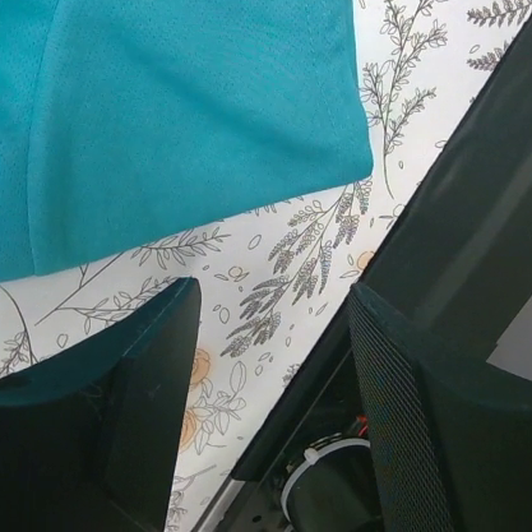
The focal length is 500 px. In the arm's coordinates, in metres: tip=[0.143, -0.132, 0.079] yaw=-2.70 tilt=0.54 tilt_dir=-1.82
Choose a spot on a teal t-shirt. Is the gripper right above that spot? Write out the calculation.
Teal t-shirt: at (101, 86)
Spot straight below the gripper: (215, 205)
Gap right in the image ~ -0.038 m
Gap up in the image ~ 0.051 m
Image right, in the arm's axes = (cos(yaw), sin(yaw)) = (cos(-2.70), sin(-2.70)) = (-0.904, -0.427)
Image up, in the arm's axes = (-sin(yaw), cos(yaw)) = (0.427, -0.904)
Move = gap right * image right + gap up * image up = -0.038 * (-0.904, -0.427) + 0.051 * (0.427, -0.904) = (0.056, -0.030) m
New position = tip + move = (0.143, -0.132) + (0.056, -0.030) = (0.199, -0.162) m
Distance to move = sqrt(0.056**2 + (-0.030)**2) = 0.064 m
Lined up (within 0.02 m)? 0.064 >= 0.02, so no
